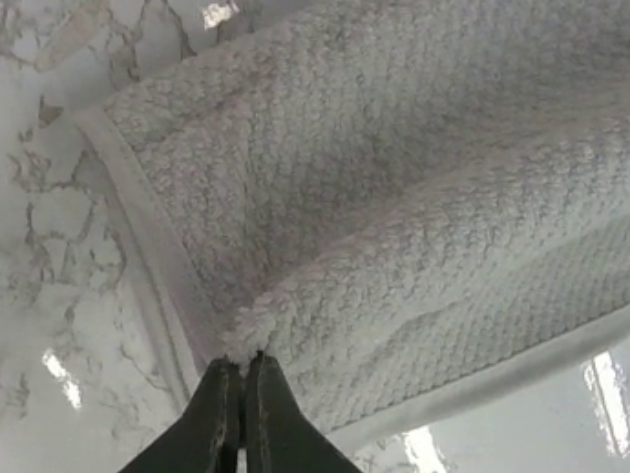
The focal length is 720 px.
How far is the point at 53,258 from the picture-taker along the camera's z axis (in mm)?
197

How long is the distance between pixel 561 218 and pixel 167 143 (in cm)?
9.5

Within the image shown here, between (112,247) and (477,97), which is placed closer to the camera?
(477,97)

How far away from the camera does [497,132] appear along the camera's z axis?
0.178 m

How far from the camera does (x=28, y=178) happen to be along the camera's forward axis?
0.188 meters

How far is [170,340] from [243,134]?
0.079m

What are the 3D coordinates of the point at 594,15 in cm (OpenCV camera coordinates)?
(6.8, -5.4, 18.6)

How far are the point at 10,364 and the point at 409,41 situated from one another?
0.464ft

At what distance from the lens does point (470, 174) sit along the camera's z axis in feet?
0.559

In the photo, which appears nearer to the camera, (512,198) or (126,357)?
(512,198)

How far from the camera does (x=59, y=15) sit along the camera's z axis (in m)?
0.181

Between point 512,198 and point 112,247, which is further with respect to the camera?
point 112,247

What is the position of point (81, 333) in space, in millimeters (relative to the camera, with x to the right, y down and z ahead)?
(-69, 29, 206)

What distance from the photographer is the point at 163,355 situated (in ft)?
0.716

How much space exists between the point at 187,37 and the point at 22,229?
0.226 ft

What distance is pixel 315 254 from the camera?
161 millimetres

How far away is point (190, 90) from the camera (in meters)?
0.179

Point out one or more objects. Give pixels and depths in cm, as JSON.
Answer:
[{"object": "towel", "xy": [479, 154], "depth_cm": 17.5}]
